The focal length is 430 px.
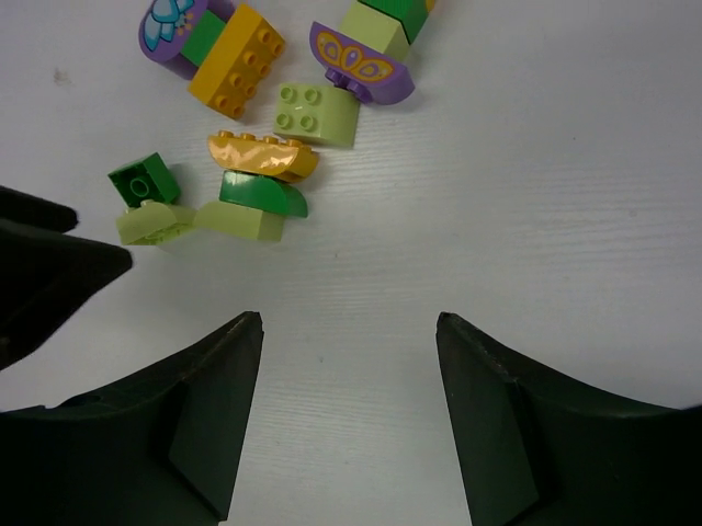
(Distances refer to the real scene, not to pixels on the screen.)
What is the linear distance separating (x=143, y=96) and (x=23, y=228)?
0.173 metres

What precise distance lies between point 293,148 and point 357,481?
21.1 cm

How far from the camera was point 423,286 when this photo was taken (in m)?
0.259

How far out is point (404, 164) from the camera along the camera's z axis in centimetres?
26.1

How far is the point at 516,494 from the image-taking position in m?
0.079

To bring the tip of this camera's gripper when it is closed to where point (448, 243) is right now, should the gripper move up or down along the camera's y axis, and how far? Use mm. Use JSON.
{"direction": "up", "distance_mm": 31}

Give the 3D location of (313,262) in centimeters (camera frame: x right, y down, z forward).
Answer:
(-2.2, 0.1, 28.0)

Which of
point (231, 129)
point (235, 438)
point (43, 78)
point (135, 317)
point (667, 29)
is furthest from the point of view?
point (43, 78)

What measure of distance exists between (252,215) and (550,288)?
175 millimetres

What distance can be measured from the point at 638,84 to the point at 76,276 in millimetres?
306

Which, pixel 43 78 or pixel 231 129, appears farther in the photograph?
pixel 43 78

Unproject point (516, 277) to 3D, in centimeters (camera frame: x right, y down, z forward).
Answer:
(9.5, 0.9, 24.4)

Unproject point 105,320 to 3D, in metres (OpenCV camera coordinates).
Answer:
(-0.187, 0.046, 0.332)

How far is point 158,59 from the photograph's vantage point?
0.275m

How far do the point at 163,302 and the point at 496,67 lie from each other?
27.0cm

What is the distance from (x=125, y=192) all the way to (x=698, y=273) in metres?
0.343

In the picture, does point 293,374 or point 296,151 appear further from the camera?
point 293,374

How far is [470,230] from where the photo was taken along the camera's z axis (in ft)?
0.823

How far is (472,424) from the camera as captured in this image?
107 millimetres

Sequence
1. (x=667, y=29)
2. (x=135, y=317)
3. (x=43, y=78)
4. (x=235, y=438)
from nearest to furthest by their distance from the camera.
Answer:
(x=235, y=438), (x=667, y=29), (x=135, y=317), (x=43, y=78)

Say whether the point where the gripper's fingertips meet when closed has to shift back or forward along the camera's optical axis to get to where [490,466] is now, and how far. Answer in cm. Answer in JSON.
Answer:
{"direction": "back", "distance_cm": 5.6}

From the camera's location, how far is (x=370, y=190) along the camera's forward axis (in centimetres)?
26.8

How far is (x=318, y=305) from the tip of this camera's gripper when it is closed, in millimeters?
132

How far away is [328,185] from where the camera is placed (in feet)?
0.905

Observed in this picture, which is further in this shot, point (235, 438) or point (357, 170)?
point (357, 170)

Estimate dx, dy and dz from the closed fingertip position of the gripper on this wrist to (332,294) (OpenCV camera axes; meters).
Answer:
(-0.009, 0.000, 0.128)

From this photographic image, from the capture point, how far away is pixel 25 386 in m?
0.359
